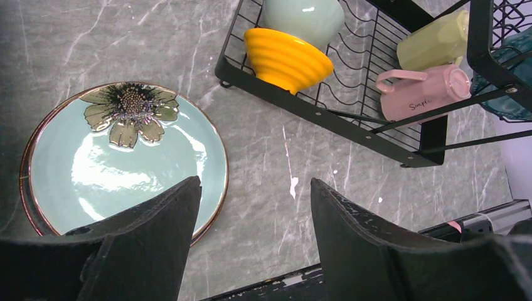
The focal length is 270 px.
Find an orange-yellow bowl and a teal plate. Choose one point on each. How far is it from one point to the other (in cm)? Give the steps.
Orange-yellow bowl: at (290, 64), depth ≈ 32.0 cm
Teal plate: at (111, 152), depth ≈ 30.5 cm
Difference across the image ≈ 22.9 cm
Depth difference = 32.0 − 30.5 = 1.5 cm
Straight-line distance = √(difference across the image² + depth difference²) = √(22.9² + 1.5²) = 22.9 cm
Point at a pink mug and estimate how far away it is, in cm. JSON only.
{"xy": [429, 89], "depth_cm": 40.4}
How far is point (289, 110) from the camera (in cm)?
40.4
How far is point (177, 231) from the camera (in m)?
0.112
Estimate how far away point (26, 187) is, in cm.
26.2
